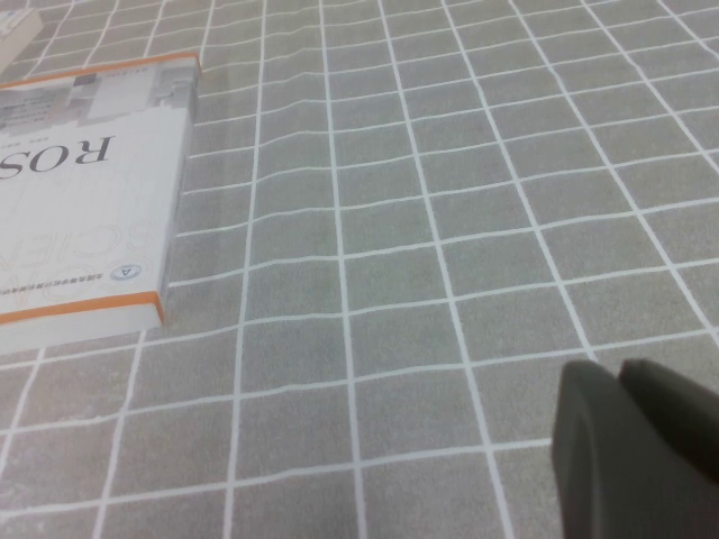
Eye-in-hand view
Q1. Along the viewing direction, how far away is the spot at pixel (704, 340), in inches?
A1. Its depth is about 9.8 inches.

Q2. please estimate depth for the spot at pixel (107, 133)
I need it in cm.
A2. I'd estimate 40.8 centimetres.

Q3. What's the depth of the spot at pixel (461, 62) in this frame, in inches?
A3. That's 17.1 inches.

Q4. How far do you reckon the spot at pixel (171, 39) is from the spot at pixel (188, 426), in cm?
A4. I get 37.1 centimetres.

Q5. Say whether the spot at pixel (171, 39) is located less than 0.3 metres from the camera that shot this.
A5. no

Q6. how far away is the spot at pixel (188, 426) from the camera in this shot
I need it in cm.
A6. Around 26.6 centimetres.

